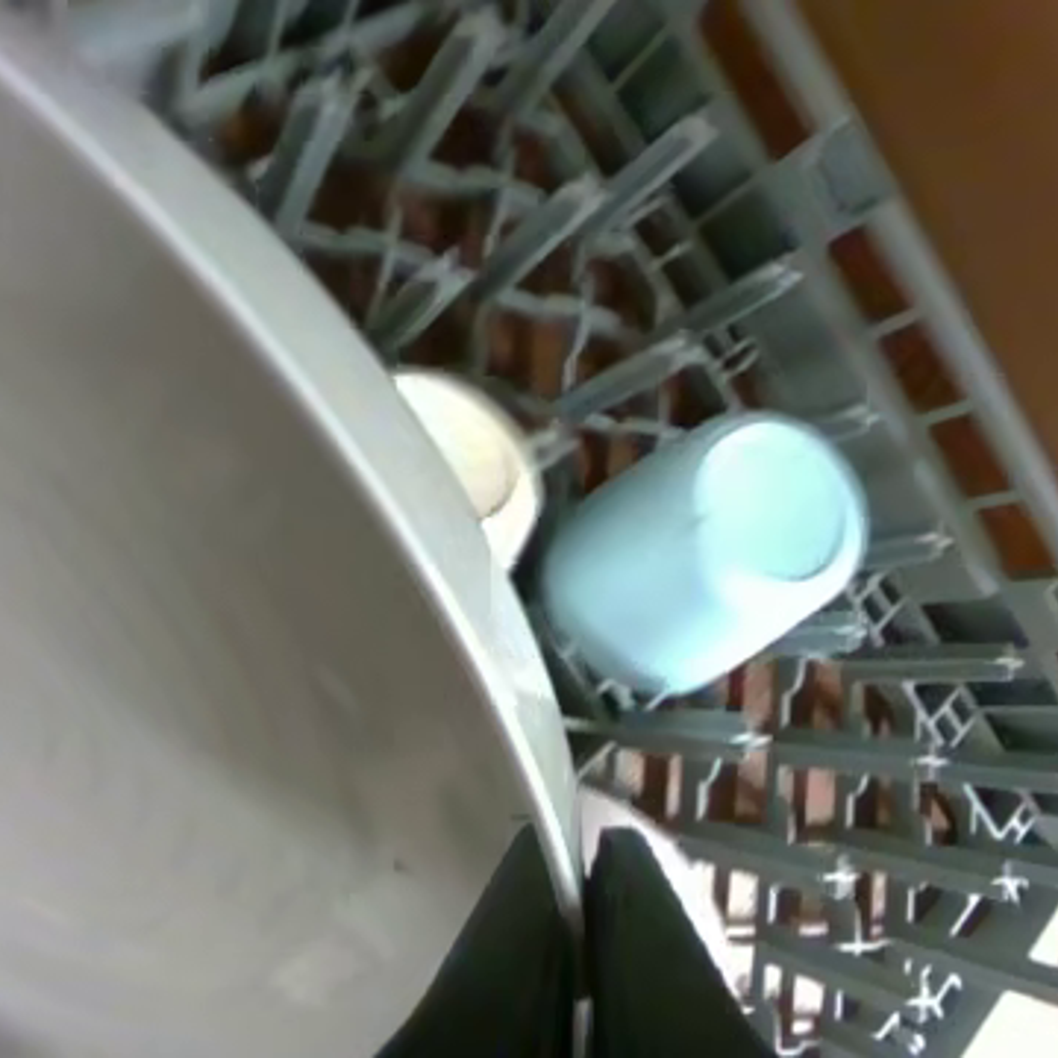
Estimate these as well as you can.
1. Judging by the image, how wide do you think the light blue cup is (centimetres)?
6.1 cm
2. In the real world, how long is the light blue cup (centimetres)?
10.0 cm
